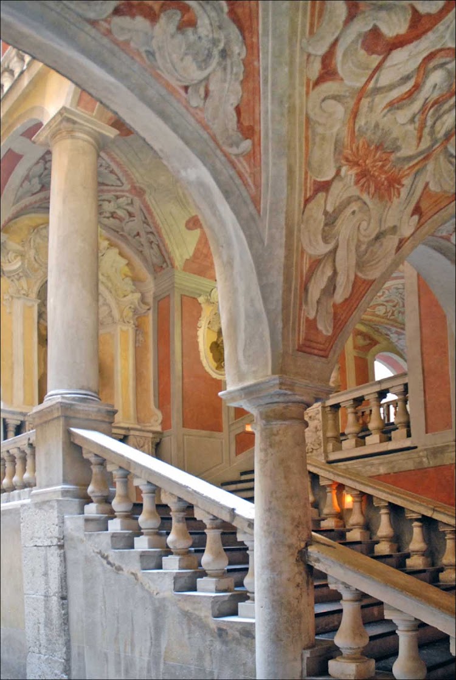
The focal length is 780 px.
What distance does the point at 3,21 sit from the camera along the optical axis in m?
3.19

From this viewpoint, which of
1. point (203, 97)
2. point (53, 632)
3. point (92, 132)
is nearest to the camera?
point (203, 97)

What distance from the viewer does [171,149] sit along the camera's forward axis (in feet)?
12.9

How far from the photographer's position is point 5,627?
6.53m

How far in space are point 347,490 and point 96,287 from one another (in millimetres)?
2739

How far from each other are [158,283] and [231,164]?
22.5 feet

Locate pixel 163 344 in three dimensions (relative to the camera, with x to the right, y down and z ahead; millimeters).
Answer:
(-885, 62, 10719)

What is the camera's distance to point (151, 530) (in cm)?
524

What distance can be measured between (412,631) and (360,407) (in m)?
4.65

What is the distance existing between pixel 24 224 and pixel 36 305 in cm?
104

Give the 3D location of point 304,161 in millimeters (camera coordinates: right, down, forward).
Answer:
(411, -954, 4191)

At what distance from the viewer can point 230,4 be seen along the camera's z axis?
359 centimetres

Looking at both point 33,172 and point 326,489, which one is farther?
point 33,172

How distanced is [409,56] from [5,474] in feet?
17.7

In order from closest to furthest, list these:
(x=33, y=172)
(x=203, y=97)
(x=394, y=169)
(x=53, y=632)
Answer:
(x=203, y=97), (x=394, y=169), (x=53, y=632), (x=33, y=172)

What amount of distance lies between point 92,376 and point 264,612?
2797 millimetres

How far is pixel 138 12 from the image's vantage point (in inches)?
134

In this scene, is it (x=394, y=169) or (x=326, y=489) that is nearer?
(x=394, y=169)

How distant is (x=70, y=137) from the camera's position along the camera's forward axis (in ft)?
22.4

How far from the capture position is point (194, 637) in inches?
180

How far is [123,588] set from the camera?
518 centimetres

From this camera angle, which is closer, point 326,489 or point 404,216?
point 404,216

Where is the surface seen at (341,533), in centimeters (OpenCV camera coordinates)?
(97, 165, 669)
